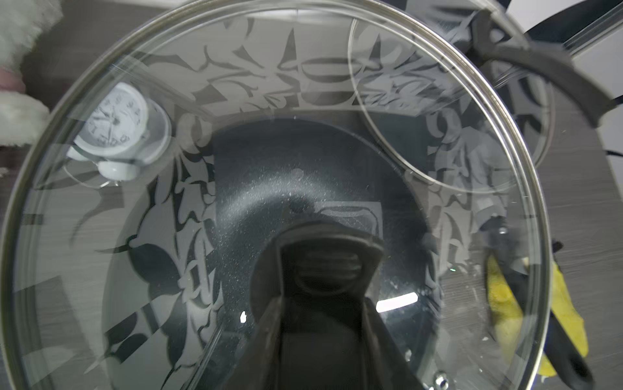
Compare the white alarm clock at (115, 126) with the surface at (256, 369): which one is closer to the camera?
Answer:
the surface at (256, 369)
So how far away from us is the surface at (438, 344) in this picture?
Answer:
16.2 cm
Depth difference? the surface at (444, 42) vs. the surface at (267, 305).
Answer:
4.6 cm
What distance separates the surface at (119, 145) from the camera?
Answer:
25.4 cm
distance camera the surface at (286, 309)
Answer:
8.0 cm
please estimate depth for the surface at (472, 341)
Answer:
20.2 cm
